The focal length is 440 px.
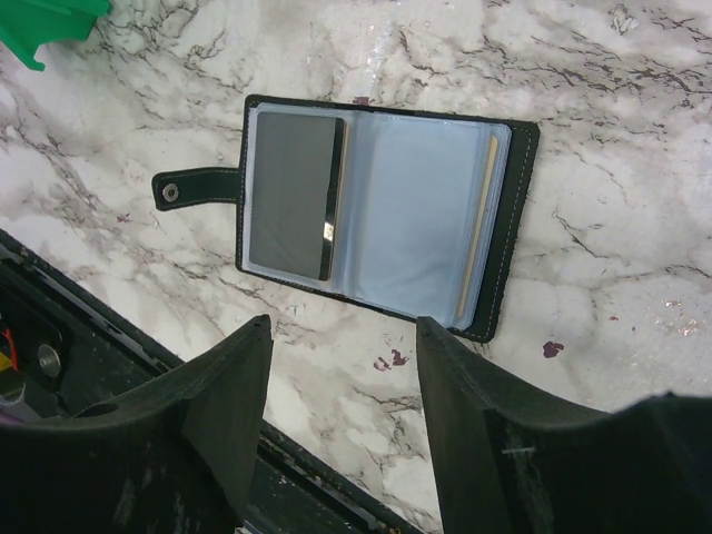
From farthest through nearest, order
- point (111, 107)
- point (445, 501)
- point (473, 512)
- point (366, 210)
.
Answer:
point (111, 107)
point (366, 210)
point (445, 501)
point (473, 512)

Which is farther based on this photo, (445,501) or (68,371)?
(68,371)

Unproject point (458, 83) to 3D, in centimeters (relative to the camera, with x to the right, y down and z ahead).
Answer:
(4.6, -8.6, 20.0)

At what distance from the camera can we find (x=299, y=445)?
0.285m

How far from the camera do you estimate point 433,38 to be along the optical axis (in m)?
0.200

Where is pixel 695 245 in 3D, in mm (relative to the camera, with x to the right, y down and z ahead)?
(136, -10, 174)

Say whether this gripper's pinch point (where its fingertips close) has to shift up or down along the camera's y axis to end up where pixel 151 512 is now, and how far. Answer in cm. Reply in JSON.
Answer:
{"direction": "down", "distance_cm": 1.8}

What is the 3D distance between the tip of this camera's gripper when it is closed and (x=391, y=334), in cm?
9.5

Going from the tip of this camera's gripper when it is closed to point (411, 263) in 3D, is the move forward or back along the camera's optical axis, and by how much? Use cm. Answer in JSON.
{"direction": "forward", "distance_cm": 6.5}

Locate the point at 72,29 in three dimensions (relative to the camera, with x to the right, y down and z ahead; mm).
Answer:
(-185, -155, 278)

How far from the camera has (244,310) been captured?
0.281 m

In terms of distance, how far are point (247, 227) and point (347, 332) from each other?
8.4 centimetres

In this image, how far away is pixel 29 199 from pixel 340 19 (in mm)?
305

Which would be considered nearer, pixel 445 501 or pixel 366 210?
pixel 445 501

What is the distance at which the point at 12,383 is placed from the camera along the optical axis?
0.416 meters

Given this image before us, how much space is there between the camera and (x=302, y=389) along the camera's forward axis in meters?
0.275

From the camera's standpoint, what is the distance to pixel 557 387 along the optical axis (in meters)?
0.208

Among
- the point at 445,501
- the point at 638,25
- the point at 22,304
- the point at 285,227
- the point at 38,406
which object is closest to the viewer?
the point at 445,501

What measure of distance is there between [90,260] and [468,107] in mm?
302

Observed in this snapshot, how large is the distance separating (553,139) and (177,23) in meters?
0.225

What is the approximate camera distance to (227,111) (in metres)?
0.256

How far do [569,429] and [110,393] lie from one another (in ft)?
1.317

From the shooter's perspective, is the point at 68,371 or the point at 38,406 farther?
the point at 38,406

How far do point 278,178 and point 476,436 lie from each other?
195 mm

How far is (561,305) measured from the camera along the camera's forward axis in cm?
20.0

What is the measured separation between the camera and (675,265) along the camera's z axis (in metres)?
0.178

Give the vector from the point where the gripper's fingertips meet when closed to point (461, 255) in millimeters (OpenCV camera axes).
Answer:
(53, -26, 53)
